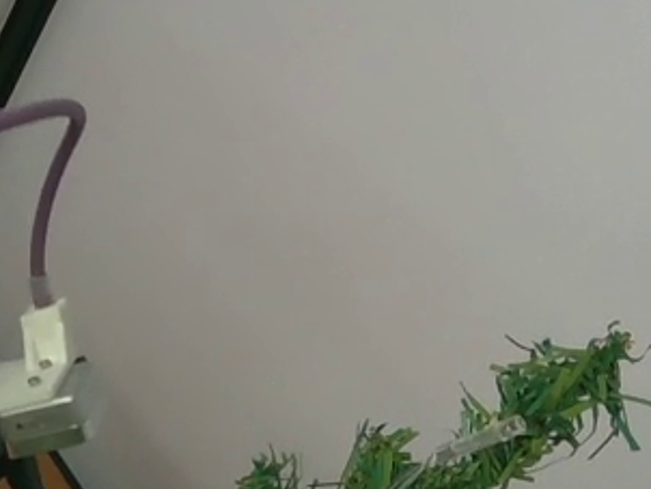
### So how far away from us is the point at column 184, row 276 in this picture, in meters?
approx. 0.762 meters

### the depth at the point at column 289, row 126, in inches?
approx. 27.7 inches

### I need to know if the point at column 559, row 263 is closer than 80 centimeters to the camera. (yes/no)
yes

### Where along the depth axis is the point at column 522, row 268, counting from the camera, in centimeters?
approx. 58.9 centimeters

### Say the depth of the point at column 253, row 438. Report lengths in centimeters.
approx. 71.0 centimeters

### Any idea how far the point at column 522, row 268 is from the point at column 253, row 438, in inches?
approx. 10.7 inches

